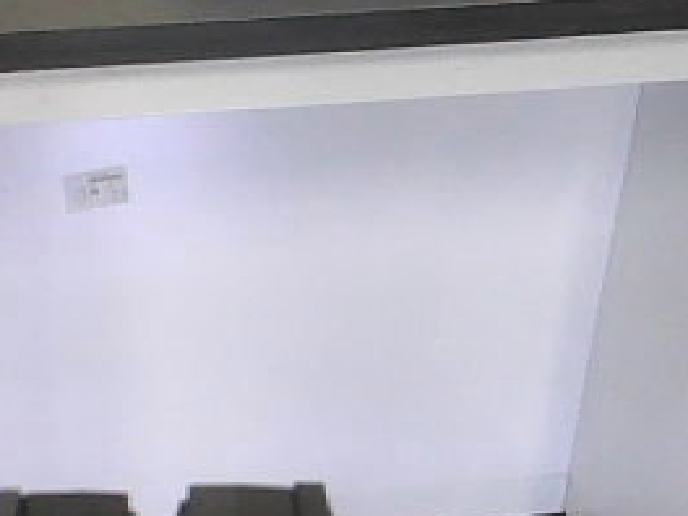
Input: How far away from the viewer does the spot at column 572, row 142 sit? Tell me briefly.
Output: The spot at column 572, row 142 appears at a camera distance of 1268 mm.
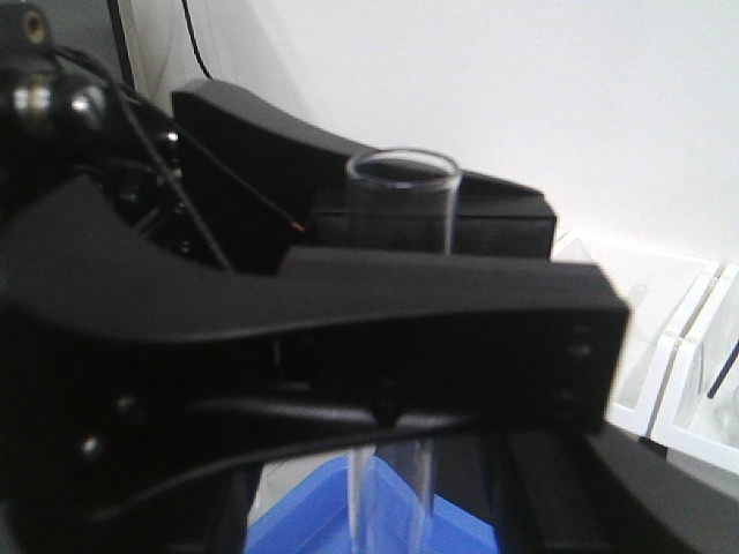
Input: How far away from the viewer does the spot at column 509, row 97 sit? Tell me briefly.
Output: The spot at column 509, row 97 appears at a camera distance of 671 mm.
